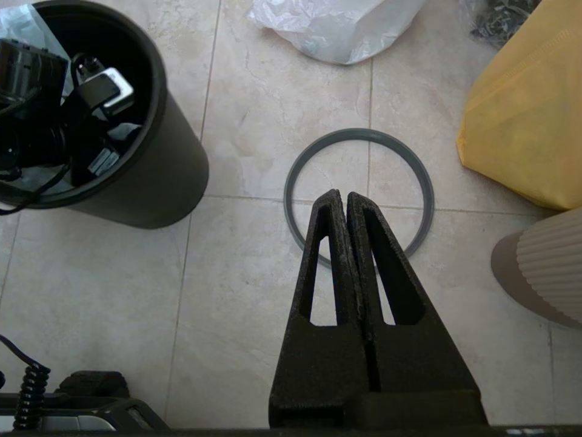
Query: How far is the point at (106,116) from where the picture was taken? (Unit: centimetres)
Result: Approximately 45.6cm.
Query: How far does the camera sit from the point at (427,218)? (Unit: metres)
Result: That's 0.637m.
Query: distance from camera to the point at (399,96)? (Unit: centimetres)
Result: Approximately 68.8cm.
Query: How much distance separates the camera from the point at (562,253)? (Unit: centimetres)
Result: 45.1cm.
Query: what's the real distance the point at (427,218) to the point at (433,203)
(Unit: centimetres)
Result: 2.7cm
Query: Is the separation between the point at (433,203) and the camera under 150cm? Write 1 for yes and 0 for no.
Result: 1
